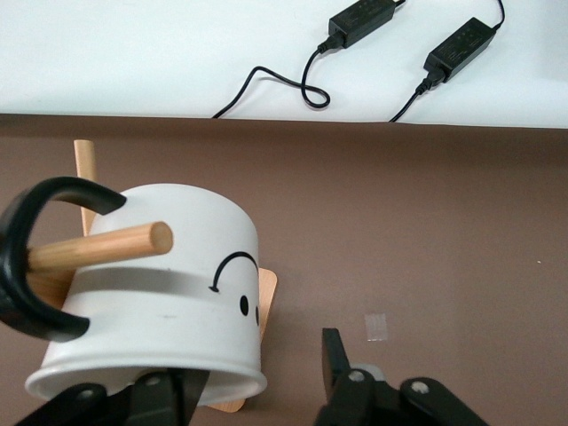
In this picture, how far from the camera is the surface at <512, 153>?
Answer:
471 millimeters.
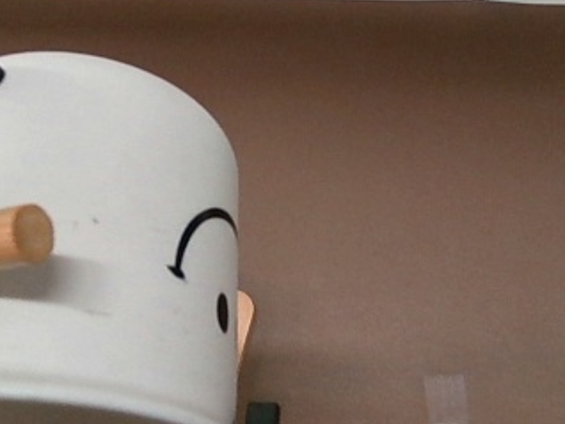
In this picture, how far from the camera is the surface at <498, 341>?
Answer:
427 millimeters.
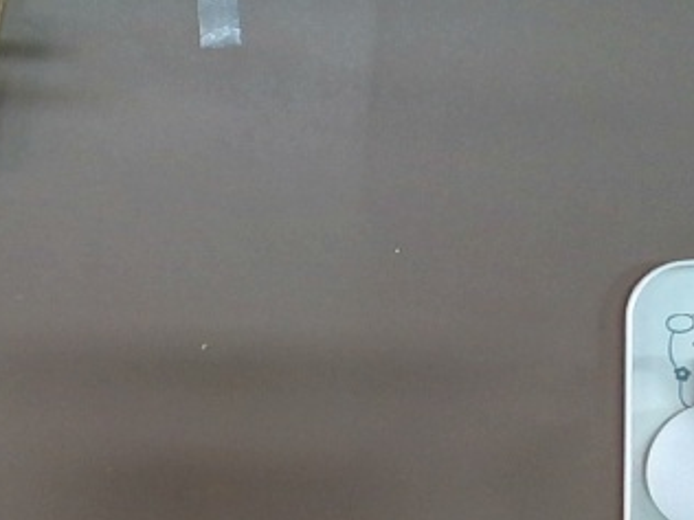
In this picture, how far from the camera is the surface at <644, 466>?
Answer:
565 millimeters.
